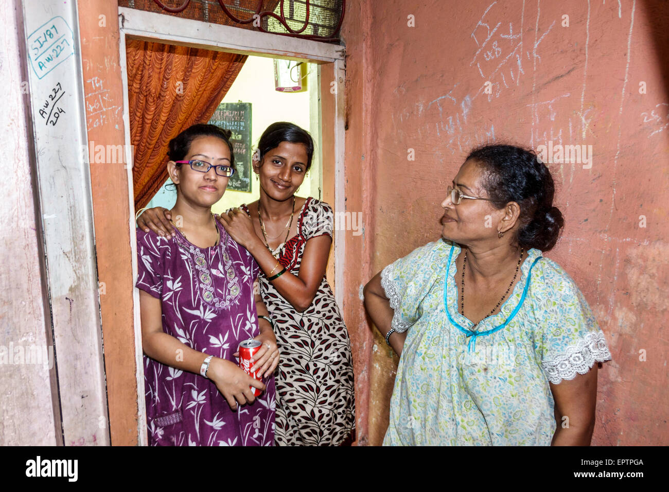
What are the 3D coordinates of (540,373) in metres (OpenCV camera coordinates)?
(0.74, 0.46, 1.68)

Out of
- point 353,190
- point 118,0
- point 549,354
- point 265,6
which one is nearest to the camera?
point 549,354

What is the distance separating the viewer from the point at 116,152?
206 cm

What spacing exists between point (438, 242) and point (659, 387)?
3.17ft

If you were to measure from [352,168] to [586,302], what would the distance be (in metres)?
1.69

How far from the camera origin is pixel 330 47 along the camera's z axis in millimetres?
2869

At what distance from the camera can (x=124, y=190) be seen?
2.11 metres

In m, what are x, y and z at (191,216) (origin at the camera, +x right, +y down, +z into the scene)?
(-0.67, -0.14, 2.18)

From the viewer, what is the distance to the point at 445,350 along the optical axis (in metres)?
1.85

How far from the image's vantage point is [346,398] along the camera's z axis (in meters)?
2.63

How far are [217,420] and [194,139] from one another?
1.31m

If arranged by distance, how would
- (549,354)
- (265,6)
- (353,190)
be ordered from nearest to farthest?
(549,354)
(265,6)
(353,190)

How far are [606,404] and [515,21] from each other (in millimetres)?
1629

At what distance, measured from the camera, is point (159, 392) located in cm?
220

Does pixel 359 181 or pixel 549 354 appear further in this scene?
pixel 359 181

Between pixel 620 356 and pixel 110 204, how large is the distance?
7.15 ft

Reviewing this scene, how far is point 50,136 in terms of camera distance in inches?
73.5

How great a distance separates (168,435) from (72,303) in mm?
738

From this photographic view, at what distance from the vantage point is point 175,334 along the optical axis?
2.07m

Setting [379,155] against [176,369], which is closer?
[176,369]

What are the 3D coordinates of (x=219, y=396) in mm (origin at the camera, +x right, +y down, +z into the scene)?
(-537, 702, 2176)

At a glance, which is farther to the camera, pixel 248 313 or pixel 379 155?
pixel 379 155

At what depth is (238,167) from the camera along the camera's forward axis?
557cm
